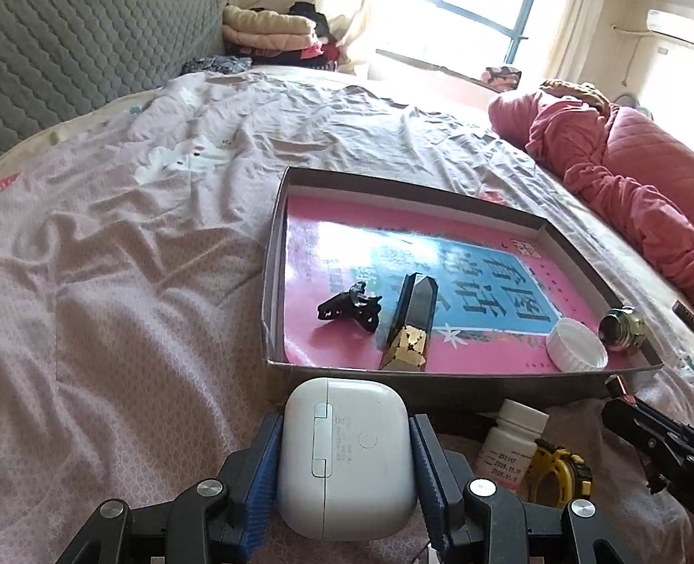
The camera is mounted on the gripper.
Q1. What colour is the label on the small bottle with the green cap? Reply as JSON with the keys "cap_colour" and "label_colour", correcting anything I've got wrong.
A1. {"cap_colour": "white, not green", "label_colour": "white"}

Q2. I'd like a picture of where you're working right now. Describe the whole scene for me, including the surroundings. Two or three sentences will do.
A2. I'm over a bed with a wrinkled, pale patterned sheet, where a shallow box with a pink and blue inside holds several small items. A small bottle and a yellow and black tape measure lie just in front of the box. Behind it are a bright window, folded bedding and a bunched-up pink quilt.

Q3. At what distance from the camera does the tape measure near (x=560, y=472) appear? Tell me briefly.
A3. Estimated at 12.5 centimeters.

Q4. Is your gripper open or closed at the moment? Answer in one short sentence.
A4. It's closed around a white case, which keeps the fingers apart.

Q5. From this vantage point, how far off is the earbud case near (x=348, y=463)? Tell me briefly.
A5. 9.0 centimeters.

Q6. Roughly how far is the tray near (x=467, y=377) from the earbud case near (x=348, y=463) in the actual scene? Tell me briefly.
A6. approx 7.5 centimeters

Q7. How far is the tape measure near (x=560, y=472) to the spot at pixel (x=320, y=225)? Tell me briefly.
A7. Around 24.2 centimeters.

